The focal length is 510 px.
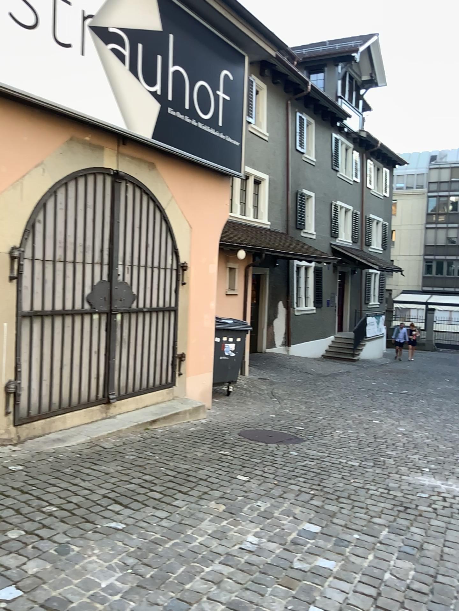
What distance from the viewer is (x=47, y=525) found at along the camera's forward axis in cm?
292

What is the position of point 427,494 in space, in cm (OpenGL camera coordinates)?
(158, -155, -402)

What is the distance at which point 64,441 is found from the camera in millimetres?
4590

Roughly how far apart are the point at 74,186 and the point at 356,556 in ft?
13.1

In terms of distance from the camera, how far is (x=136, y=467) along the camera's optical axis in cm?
406

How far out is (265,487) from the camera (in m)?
3.93

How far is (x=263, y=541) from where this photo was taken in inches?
117

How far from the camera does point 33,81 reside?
13.9 ft

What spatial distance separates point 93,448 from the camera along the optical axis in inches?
176

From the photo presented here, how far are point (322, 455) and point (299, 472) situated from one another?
0.62 meters

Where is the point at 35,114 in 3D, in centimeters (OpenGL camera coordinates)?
(-172, 164, -453)

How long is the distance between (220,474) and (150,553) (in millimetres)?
1433

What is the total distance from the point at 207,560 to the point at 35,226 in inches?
129

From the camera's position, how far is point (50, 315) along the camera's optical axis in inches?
190

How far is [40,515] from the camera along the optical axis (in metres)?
3.03

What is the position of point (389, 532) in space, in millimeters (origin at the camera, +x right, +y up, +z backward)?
(1038, -1506, -3277)
